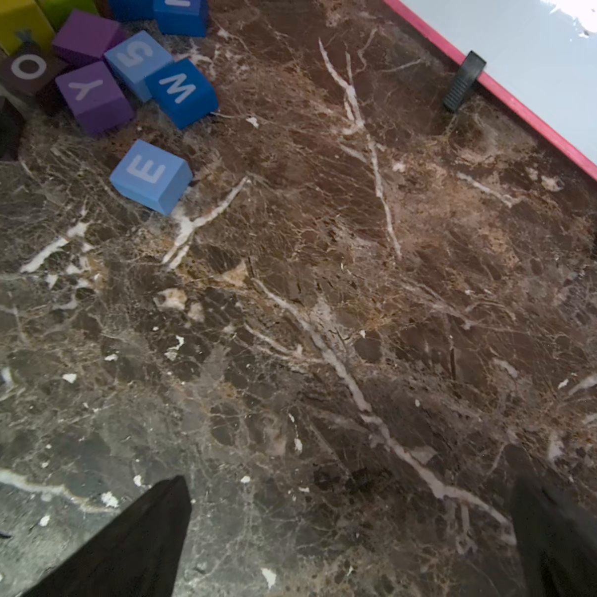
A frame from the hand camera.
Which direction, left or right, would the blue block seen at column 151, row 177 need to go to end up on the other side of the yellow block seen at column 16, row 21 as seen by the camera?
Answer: left
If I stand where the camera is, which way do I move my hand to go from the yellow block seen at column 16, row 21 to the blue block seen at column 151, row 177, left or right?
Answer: right
